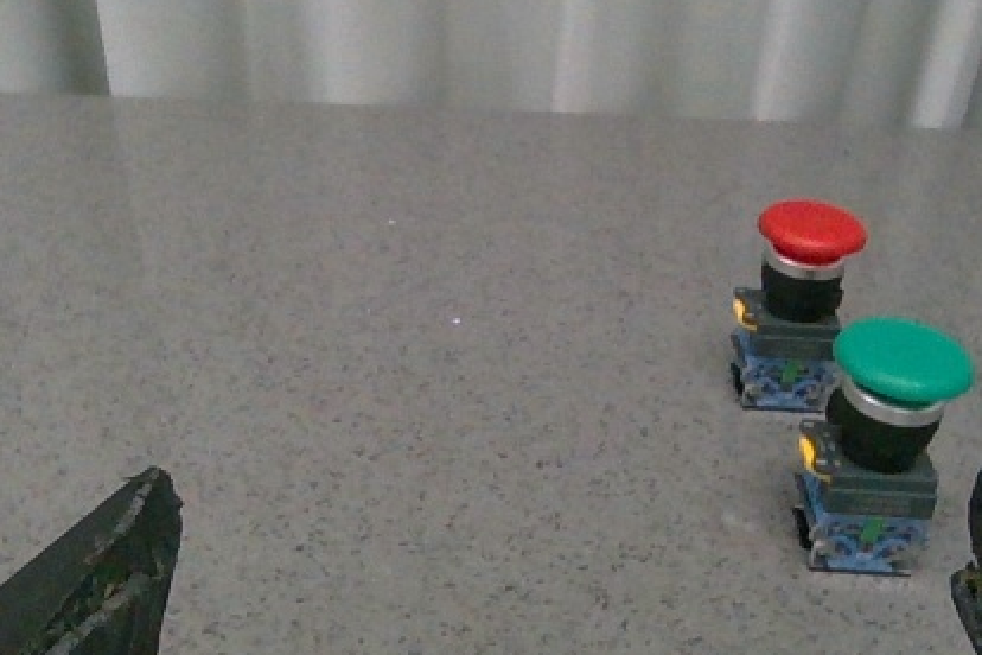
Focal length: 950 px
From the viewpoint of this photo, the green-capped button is 10 inches away.
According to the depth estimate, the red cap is 13 inches from the camera.
